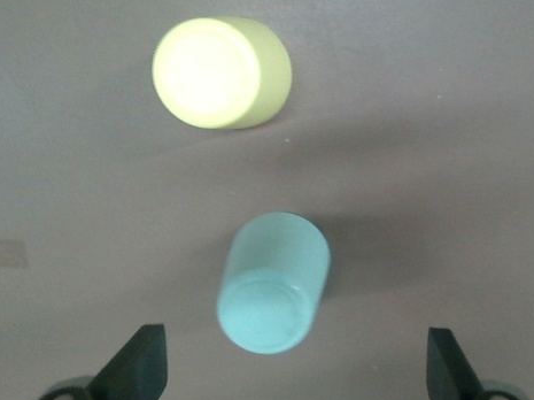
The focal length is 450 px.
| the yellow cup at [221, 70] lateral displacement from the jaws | 4.5 centimeters to the left |
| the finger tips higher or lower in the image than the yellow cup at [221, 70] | Lower |
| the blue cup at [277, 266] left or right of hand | Left |
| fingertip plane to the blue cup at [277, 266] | 10.3 centimeters |
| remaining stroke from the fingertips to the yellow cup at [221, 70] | 7.9 centimeters |
